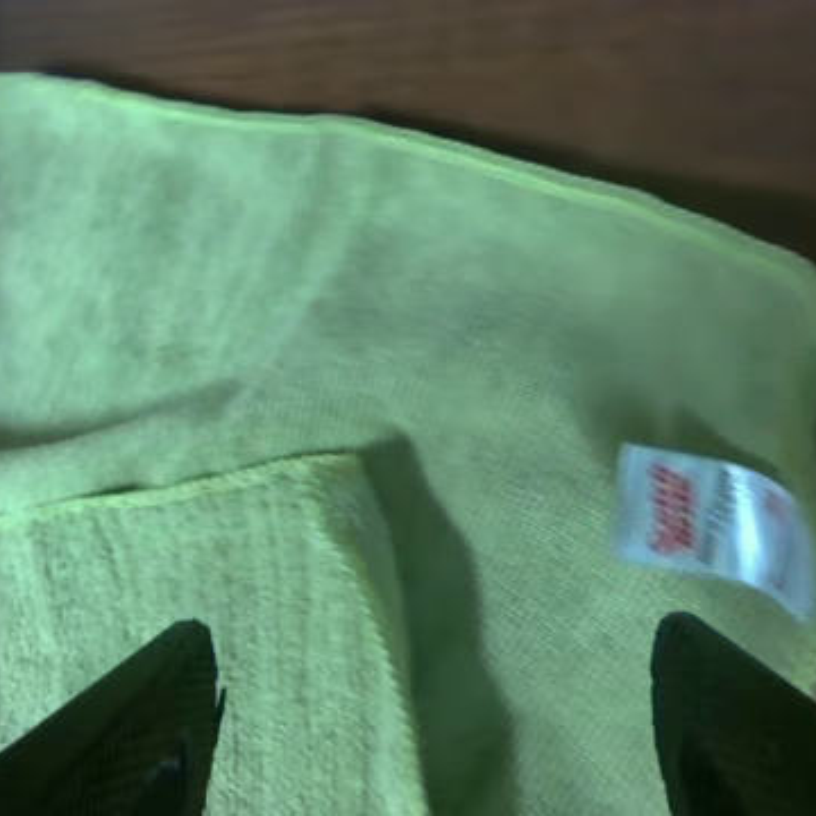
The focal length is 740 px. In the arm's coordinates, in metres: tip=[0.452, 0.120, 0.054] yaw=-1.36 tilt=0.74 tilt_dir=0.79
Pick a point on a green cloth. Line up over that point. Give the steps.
Green cloth: at (304, 341)
Spot straight below the gripper: (556, 622)
Offset right in the picture ≈ -0.062 m
Offset up in the picture ≈ 0.065 m
Picture right, in the arm's axes = (cos(yaw), sin(yaw)) = (cos(-1.36), sin(-1.36)) = (0.209, -0.978)
Picture up, in the arm's axes = (-sin(yaw), cos(yaw)) = (0.978, 0.209)
Move = offset right · picture right + offset up · picture up = -0.062 · (0.209, -0.978) + 0.065 · (0.978, 0.209) = (0.051, 0.074) m
Target = tip + move = (0.452, 0.120) + (0.051, 0.074) = (0.503, 0.194) m
Length of the move = √(0.051² + 0.074²) = 0.090 m
Lined up to begin with (within 0.02 m)? 0.090 ≥ 0.02, so no
